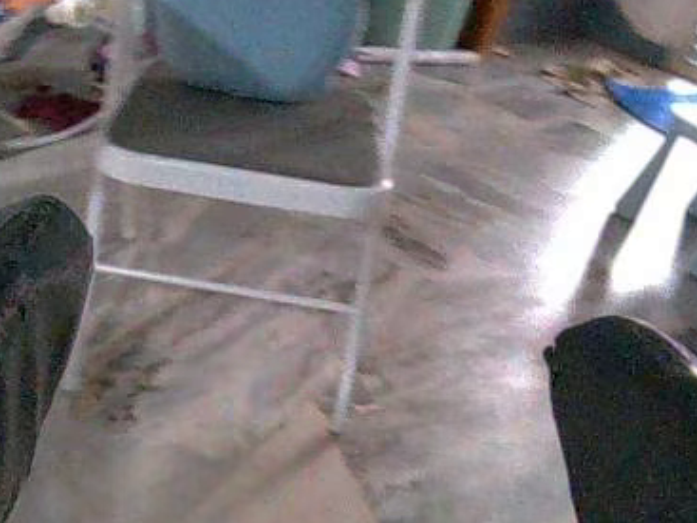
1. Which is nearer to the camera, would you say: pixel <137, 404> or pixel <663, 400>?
pixel <663, 400>
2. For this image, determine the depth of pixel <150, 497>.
about 967 mm
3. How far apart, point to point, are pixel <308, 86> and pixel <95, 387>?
about 532 mm
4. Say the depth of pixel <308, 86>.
about 1087 mm
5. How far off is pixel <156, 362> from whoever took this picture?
about 1160 mm
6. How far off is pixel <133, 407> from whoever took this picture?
about 1081 mm
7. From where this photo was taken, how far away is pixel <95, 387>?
about 1094 mm
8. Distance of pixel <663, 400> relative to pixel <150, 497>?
about 973 mm
